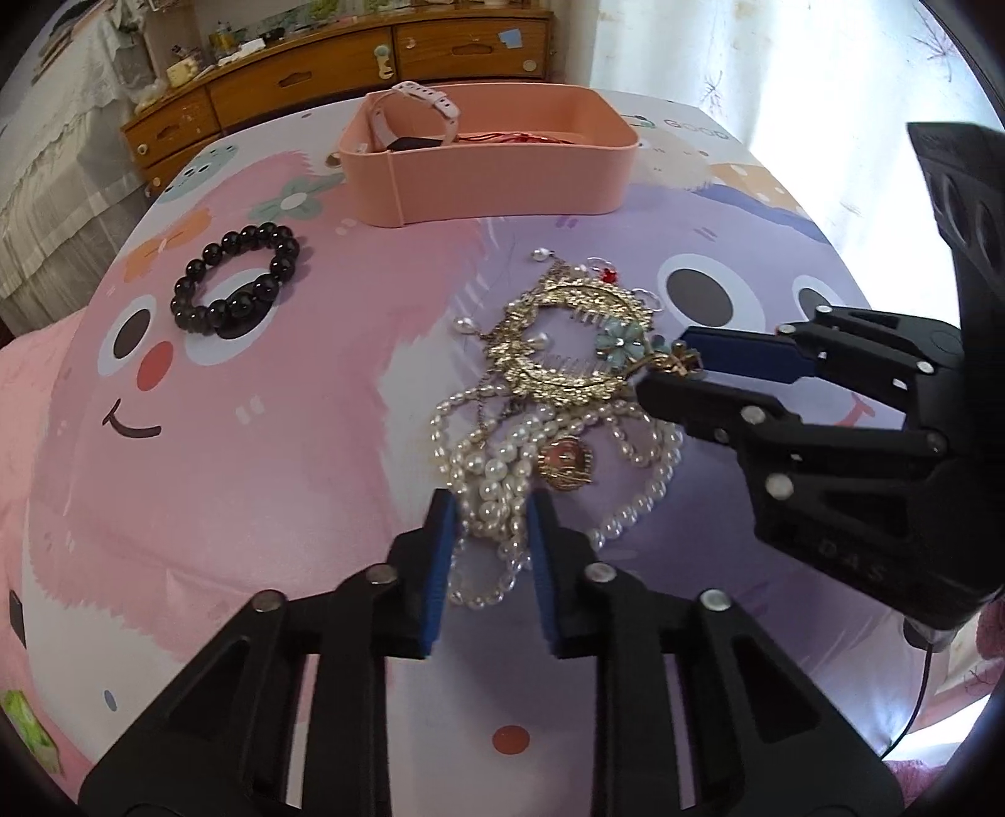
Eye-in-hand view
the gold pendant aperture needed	2.1 cm
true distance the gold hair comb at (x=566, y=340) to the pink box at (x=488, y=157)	10.4 cm
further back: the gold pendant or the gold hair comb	The gold hair comb
